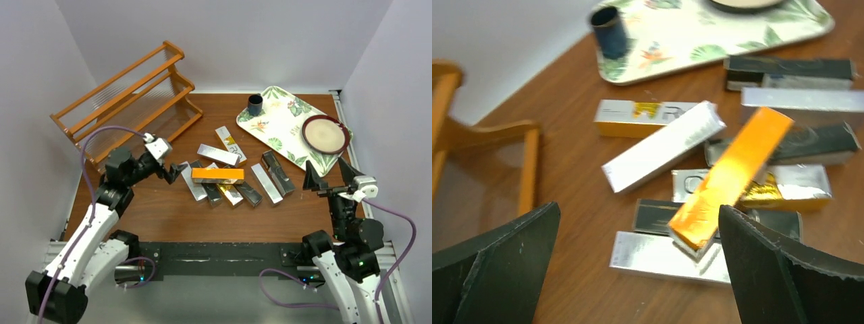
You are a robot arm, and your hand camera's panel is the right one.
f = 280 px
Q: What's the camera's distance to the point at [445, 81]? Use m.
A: Around 0.357 m.
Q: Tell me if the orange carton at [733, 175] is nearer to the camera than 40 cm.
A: Yes.
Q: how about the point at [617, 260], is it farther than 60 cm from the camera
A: No.
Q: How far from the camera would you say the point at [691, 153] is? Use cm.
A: Around 37.7 cm.
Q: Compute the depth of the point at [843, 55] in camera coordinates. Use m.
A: Around 0.479 m.
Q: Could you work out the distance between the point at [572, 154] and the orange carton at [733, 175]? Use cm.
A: Around 27.9 cm.
